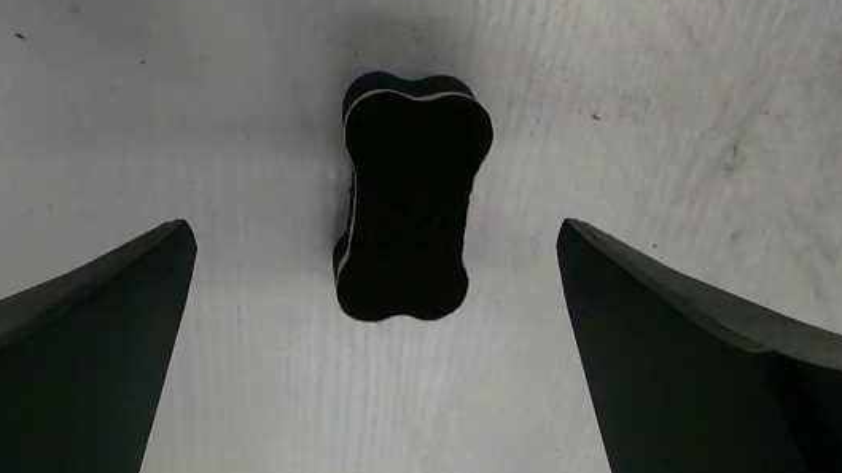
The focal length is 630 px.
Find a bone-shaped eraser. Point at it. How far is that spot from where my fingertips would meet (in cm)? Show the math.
Where the fingertips would meet: at (373, 235), depth ≈ 14.9 cm
Bone-shaped eraser: at (409, 198), depth ≈ 16.5 cm
Forward = object depth − fingertip depth = 16.5 − 14.9 = 1.6 cm
Right of the fingertips ≈ 0.9 cm
Down from the fingertips ≈ -0.8 cm
Straight-line distance = √(forward² + right² + down²) = √(1.6² + 0.9² + (-0.8)²) = 2.0 cm
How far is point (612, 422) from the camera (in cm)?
11.7
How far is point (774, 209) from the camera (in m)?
0.201
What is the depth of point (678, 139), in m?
0.188
